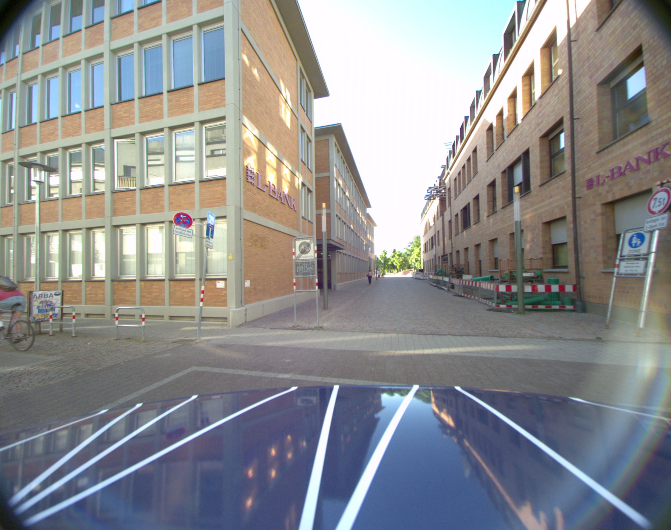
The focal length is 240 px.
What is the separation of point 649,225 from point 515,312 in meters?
4.49

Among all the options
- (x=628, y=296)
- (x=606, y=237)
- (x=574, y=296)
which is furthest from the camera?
(x=574, y=296)

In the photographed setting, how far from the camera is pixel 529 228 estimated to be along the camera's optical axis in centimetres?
1123

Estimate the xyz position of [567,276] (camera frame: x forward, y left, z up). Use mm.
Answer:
(8808, -8625, -326)

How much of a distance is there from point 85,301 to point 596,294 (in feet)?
58.1

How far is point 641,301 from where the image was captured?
616cm

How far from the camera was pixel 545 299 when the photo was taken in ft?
33.5

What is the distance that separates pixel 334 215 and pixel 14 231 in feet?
55.4

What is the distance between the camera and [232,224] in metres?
7.23

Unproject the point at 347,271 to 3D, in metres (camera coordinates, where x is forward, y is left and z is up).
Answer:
(24.73, -1.10, -0.45)

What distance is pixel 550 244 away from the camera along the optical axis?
10.1 metres

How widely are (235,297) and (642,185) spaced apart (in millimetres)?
11482

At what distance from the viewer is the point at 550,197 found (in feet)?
31.8

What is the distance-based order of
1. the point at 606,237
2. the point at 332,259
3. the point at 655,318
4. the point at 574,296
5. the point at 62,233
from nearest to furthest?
the point at 655,318 < the point at 606,237 < the point at 574,296 < the point at 62,233 < the point at 332,259

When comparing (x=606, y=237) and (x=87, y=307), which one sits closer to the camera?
(x=606, y=237)

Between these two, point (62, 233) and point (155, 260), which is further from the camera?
point (62, 233)

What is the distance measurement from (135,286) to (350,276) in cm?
2016

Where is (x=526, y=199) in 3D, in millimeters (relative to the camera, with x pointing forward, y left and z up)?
(11374, -9181, 3271)

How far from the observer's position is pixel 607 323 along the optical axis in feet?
23.7

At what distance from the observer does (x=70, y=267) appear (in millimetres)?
9138

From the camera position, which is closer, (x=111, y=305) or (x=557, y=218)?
(x=111, y=305)

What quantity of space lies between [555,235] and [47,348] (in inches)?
678

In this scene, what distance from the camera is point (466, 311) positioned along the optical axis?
958 cm
